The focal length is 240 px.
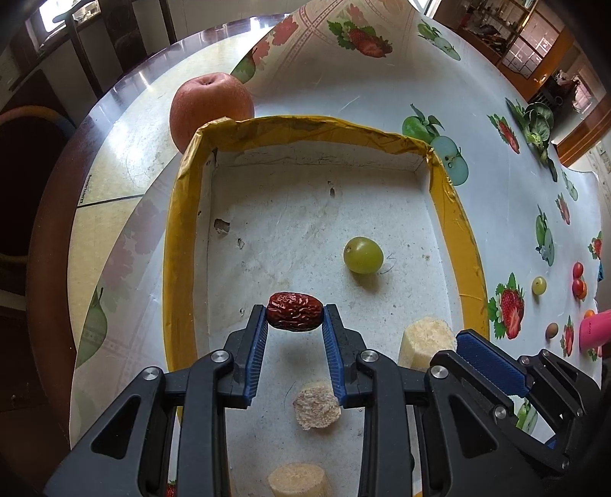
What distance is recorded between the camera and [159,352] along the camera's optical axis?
13.3 centimetres

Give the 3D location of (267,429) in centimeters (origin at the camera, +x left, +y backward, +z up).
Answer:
(1.7, -12.1, -11.6)

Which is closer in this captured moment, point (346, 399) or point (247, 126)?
point (346, 399)

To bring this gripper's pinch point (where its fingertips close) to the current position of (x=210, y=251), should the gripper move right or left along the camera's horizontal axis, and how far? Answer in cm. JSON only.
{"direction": "left", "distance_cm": 5.5}

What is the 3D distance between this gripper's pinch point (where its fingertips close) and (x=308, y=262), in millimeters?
40

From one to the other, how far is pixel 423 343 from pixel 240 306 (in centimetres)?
11.2

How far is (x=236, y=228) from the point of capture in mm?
156

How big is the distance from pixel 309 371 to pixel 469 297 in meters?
0.127

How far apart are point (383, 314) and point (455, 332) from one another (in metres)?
0.069

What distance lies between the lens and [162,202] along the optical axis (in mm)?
161

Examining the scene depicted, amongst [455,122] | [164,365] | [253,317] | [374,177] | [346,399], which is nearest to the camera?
[346,399]

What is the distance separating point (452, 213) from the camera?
0.495 feet

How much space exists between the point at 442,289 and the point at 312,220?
4.68 inches

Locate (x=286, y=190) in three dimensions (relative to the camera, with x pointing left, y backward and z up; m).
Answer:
(0.005, -0.169, 0.045)

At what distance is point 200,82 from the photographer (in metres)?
0.129

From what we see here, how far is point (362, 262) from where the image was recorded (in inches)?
5.66

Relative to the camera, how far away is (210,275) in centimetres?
14.6

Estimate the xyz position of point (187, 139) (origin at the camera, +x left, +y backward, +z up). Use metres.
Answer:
(0.075, -0.141, 0.079)

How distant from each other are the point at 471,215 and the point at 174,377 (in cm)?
27.2

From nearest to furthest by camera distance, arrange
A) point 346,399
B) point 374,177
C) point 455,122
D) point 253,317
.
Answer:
point 346,399
point 253,317
point 374,177
point 455,122

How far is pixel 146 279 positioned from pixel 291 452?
0.158 meters

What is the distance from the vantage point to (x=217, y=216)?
156 mm

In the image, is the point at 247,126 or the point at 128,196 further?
the point at 128,196

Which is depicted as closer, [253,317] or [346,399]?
[346,399]

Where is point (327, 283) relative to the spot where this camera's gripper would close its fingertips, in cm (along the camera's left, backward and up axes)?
(-2.3, -2.4, 1.4)

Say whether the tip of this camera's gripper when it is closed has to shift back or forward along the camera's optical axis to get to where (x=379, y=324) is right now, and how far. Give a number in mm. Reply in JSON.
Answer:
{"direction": "forward", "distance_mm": 19}

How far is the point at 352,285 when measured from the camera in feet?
0.512
